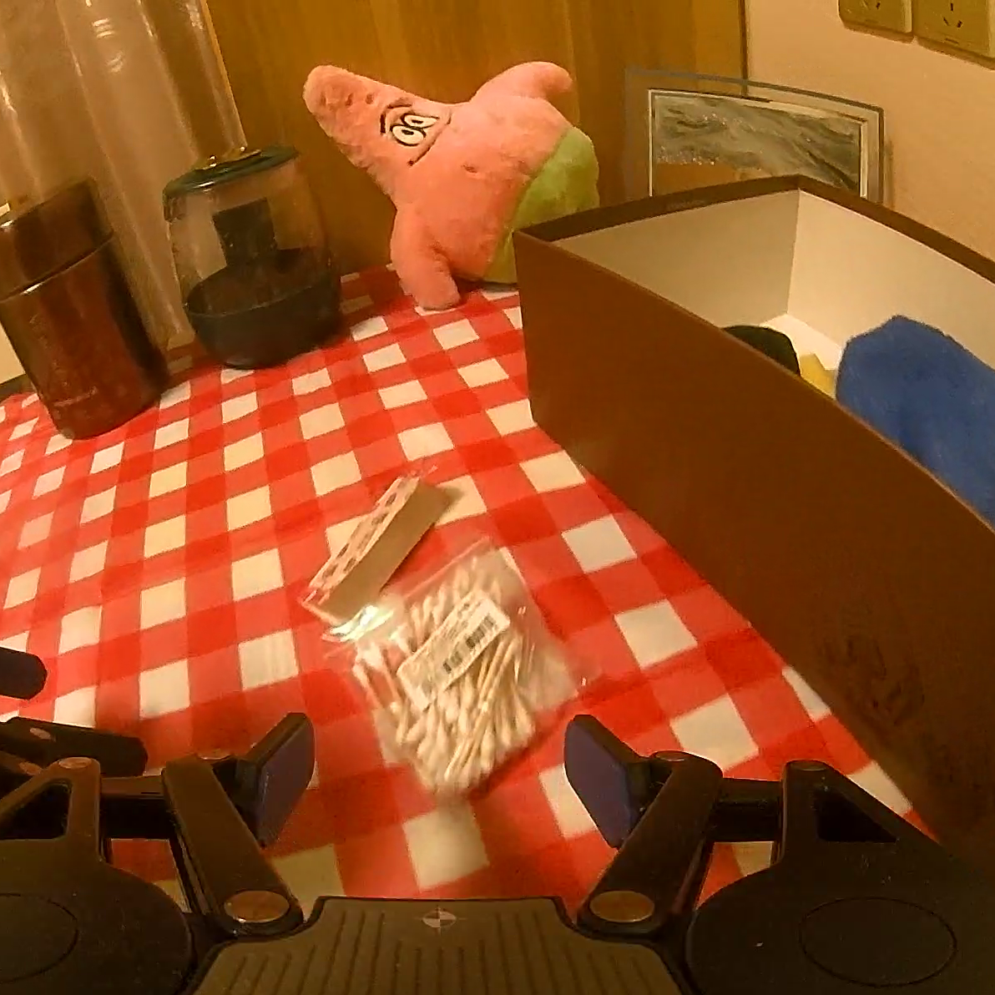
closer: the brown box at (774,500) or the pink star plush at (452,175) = brown box
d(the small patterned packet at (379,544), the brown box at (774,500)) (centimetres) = 17.2
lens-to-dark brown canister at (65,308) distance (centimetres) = 35.7
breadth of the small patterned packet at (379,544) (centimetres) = 2.8
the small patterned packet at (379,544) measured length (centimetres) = 8.4
